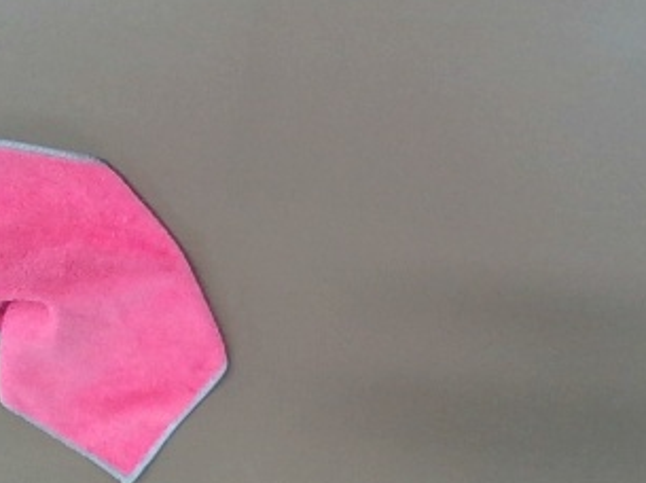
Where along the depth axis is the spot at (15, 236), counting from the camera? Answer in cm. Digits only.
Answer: 56.1
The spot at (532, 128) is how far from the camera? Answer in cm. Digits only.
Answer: 56.4
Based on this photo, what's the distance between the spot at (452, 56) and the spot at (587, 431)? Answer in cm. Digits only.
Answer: 29.5
